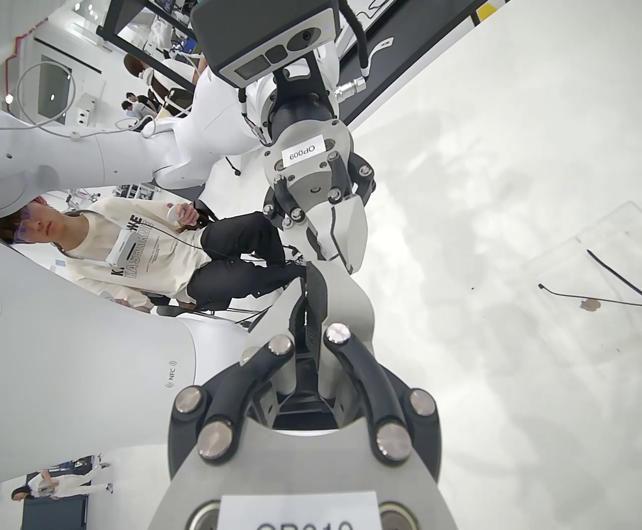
Prompt: Where along the depth axis is the surface at (241, 14), counting from the camera?
Response: 99 millimeters

Prompt: Estimate how far from the lens the surface at (397, 328) is.
Response: 312 millimeters

Prompt: Measure how far the surface at (309, 15) and the surface at (241, 14) are from each other.
Response: 30 millimeters

Prompt: Tell me the distance from the camera to the surface at (222, 384).
Response: 70 millimeters

Prompt: Pick the farther one: the surface at (309, 15) or the surface at (216, 196).
Response: The surface at (216, 196)

